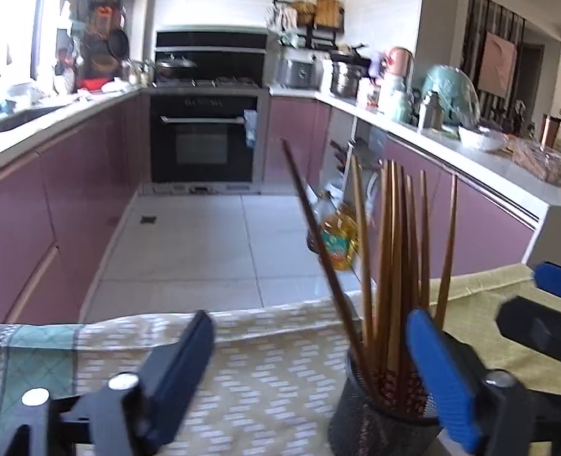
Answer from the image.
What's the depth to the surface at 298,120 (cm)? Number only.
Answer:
226.3
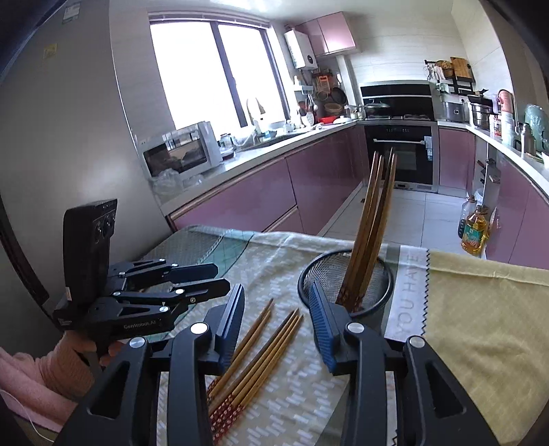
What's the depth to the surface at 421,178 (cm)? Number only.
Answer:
177.8
